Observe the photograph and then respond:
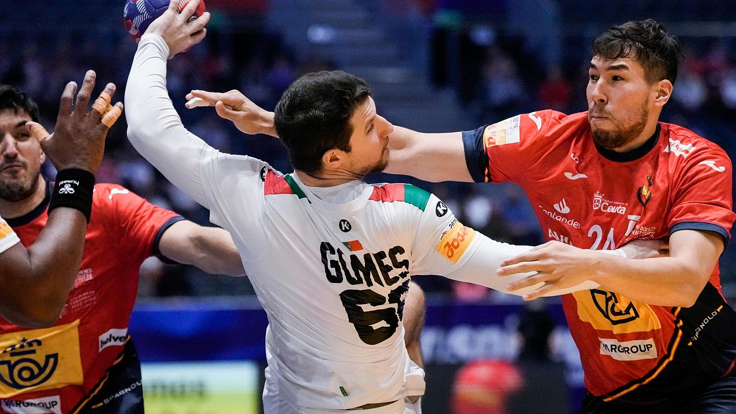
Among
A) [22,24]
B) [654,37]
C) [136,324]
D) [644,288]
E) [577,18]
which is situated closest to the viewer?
[644,288]

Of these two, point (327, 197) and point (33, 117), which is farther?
point (33, 117)

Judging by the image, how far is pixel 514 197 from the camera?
2764 cm

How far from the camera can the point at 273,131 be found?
26.8ft

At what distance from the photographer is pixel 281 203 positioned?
686 cm

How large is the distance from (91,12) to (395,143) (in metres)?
23.0

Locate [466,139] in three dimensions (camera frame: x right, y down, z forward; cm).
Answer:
(48, -32, 888)

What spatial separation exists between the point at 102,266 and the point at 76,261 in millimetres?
3041

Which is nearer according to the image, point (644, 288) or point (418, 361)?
point (644, 288)

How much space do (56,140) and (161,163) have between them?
716mm

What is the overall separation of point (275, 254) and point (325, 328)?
335 mm

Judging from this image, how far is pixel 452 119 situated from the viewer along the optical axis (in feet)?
107

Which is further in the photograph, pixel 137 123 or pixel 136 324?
pixel 136 324

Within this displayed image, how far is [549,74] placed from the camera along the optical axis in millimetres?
30647

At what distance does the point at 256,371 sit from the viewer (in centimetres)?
2049

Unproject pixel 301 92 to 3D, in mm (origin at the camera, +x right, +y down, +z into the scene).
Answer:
(-240, -415, 6698)

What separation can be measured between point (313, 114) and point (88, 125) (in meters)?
0.80

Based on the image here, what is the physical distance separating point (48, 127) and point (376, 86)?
34.1 feet

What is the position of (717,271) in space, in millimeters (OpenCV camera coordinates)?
(1586, 295, 8398)

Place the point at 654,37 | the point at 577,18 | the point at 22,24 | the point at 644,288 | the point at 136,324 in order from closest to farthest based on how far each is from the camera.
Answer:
the point at 644,288 < the point at 654,37 < the point at 136,324 < the point at 22,24 < the point at 577,18

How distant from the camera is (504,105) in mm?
30901

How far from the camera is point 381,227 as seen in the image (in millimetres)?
6665

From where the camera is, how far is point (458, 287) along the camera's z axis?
23829mm
